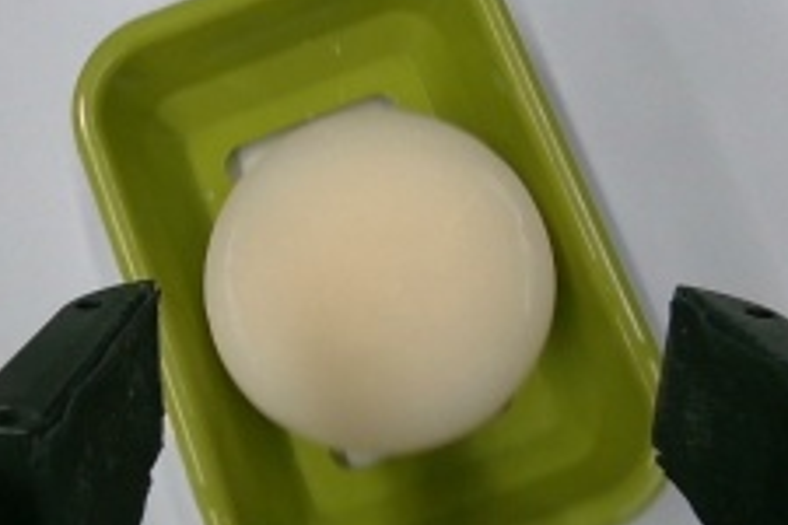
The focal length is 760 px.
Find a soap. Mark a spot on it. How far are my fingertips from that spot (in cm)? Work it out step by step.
Where the fingertips would meet: pixel (395, 316), depth ~ 11.2 cm
Soap: pixel (379, 274), depth ~ 13.8 cm
Ahead = object depth - fingertip depth = 13.8 - 11.2 = 2.6 cm
Right of the fingertips ~ -0.1 cm
Down from the fingertips ~ -0.6 cm
Straight-line distance = sqrt(ahead**2 + right**2 + down**2) = sqrt(2.6**2 + (-0.1)**2 + (-0.6)**2) = 2.7 cm
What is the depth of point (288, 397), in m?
0.138
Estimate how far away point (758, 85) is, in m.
0.188
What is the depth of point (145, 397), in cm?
8.9
